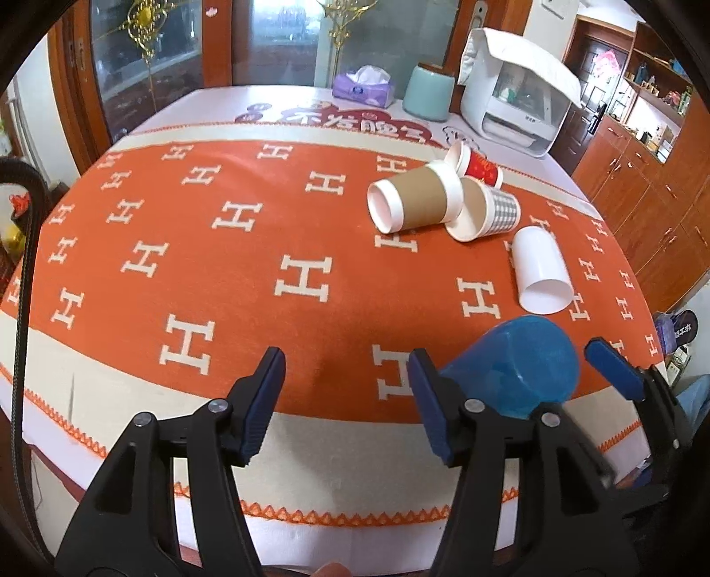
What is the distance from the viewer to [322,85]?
2.173 feet

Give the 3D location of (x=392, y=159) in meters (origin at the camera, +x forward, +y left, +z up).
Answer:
(0.400, -0.069, 0.191)

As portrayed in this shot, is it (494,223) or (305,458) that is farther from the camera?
(494,223)

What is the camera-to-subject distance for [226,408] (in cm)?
7.8

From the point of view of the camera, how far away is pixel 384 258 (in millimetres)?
272

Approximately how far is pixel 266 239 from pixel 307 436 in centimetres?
18.8

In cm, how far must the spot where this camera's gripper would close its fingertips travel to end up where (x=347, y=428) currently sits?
8.4

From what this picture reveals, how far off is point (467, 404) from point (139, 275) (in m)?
0.293

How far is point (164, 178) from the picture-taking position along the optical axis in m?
0.311

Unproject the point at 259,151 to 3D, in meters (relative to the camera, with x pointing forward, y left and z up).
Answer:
(0.369, 0.135, 0.195)

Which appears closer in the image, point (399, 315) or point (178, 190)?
point (399, 315)

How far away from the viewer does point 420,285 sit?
25.9 centimetres

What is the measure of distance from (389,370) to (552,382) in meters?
0.127

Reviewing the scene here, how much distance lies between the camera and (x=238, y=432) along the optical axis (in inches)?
2.84

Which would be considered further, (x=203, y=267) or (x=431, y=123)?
(x=431, y=123)

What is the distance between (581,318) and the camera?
0.264 metres

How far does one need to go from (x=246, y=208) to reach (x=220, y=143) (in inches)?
7.73

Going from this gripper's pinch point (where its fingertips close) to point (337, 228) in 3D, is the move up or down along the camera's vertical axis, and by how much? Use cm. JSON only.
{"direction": "up", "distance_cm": 8.9}

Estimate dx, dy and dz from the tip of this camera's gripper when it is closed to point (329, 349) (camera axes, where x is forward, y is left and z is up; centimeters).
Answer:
(7.9, 1.5, -2.0)

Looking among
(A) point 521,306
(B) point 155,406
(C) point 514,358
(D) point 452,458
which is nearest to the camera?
(D) point 452,458

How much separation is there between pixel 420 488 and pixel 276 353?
0.492 ft

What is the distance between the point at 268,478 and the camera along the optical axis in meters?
0.145

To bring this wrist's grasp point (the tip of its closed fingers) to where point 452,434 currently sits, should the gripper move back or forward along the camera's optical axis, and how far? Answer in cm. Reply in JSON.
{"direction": "back", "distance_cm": 6.2}

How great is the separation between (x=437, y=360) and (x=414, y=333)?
0.031 metres

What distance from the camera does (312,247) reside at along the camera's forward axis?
26.8cm

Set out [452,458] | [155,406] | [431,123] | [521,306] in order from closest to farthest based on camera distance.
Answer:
[452,458] < [155,406] < [521,306] < [431,123]

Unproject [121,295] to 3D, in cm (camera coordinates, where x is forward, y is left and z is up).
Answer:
(20.2, 22.7, -1.6)
